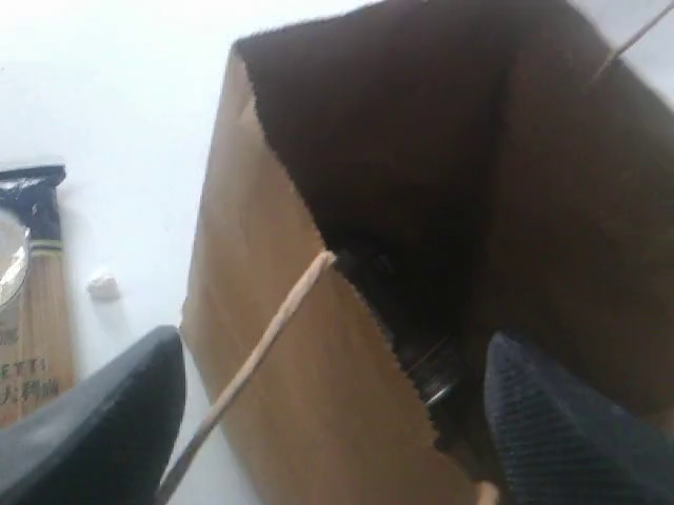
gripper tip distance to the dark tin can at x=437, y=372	2.7 cm
